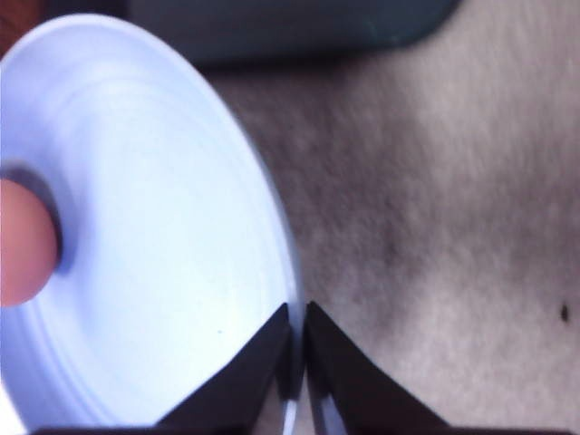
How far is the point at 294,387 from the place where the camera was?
10.3 centimetres

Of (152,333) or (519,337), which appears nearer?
(519,337)

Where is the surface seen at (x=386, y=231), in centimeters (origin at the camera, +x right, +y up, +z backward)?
(3.4, -0.6, -15.8)

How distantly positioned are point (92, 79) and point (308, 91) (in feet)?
0.27

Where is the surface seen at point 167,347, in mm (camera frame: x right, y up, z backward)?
(-53, -53, -166)

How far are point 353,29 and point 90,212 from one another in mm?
134

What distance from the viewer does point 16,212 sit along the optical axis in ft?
0.57

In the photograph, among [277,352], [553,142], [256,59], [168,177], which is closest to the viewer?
[277,352]

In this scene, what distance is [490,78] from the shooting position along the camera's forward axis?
0.14 metres

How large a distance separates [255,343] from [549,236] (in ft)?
0.32

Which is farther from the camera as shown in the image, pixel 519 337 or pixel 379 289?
pixel 379 289

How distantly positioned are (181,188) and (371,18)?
9.5cm

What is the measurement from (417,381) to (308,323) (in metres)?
0.07

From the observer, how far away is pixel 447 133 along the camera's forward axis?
0.474 ft

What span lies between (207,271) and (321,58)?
0.10 m

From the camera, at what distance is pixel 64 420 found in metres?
0.18

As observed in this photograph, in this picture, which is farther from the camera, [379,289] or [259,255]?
[379,289]

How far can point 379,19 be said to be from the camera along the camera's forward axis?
0.15 m

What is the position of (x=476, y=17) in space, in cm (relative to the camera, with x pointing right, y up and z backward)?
(6.0, 6.7, -13.8)

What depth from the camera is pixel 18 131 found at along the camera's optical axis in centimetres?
17.7

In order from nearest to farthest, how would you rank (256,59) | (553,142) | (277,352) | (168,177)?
(277,352) < (553,142) < (168,177) < (256,59)

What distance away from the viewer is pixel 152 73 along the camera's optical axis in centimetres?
13.9

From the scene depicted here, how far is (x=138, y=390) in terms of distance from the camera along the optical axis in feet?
0.58
